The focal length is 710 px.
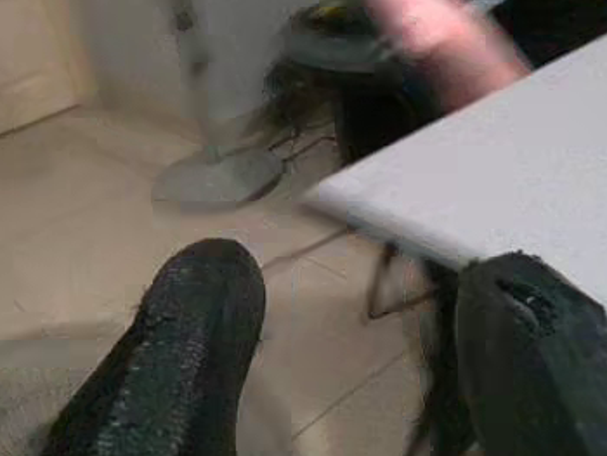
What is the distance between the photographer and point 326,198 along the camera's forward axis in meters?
0.452

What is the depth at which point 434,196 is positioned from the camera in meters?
0.461

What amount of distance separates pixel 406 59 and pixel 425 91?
0.047 m

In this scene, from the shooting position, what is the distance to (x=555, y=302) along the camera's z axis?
0.078 m

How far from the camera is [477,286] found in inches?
3.57

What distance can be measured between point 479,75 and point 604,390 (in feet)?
2.816

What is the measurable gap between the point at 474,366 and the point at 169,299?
4.2 centimetres

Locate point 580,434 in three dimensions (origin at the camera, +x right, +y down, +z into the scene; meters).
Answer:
(0.025, 0.018, 0.063)

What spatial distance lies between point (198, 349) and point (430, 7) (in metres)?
0.894

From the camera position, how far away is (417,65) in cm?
88.6

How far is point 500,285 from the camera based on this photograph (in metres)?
0.085

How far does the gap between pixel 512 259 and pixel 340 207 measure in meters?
0.354

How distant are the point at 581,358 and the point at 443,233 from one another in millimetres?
361

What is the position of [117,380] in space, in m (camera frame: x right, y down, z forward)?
(-0.018, 0.014, 0.067)

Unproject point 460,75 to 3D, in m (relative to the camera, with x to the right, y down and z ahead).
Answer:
(0.195, -0.189, 0.881)

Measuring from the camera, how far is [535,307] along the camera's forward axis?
7.8cm

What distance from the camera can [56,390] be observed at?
66.2cm

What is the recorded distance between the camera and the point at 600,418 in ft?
0.208
